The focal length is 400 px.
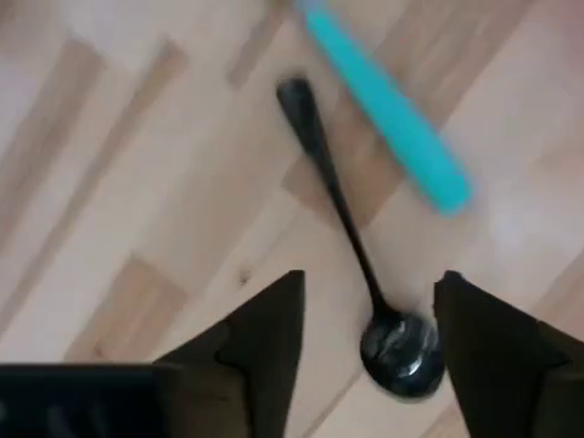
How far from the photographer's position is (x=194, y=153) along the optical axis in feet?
0.637

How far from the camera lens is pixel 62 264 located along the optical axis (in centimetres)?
21.6

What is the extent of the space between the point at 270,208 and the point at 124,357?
11.4 centimetres

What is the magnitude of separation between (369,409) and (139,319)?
0.127 m

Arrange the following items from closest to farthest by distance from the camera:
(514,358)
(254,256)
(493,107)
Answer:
(514,358), (493,107), (254,256)

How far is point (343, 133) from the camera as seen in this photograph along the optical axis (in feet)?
0.590

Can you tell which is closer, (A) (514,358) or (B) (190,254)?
(A) (514,358)

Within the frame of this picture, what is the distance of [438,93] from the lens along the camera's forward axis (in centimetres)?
16.9

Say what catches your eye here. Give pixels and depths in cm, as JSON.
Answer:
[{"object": "bowl", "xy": [400, 357], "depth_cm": 18.4}, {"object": "black spoon", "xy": [359, 263], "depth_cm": 18.3}]

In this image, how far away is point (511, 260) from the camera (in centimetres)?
17.4

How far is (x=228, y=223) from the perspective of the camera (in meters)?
0.196

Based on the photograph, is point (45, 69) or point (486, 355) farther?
point (45, 69)

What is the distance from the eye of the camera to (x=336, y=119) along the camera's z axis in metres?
0.179

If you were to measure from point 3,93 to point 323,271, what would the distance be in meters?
0.182

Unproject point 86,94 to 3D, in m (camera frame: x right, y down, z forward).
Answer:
(-0.099, -0.061, 0.200)

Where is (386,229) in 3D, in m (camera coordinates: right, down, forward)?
(0.045, 0.005, 0.182)

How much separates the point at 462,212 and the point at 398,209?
0.029 meters

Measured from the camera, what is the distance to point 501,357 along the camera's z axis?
0.217 ft
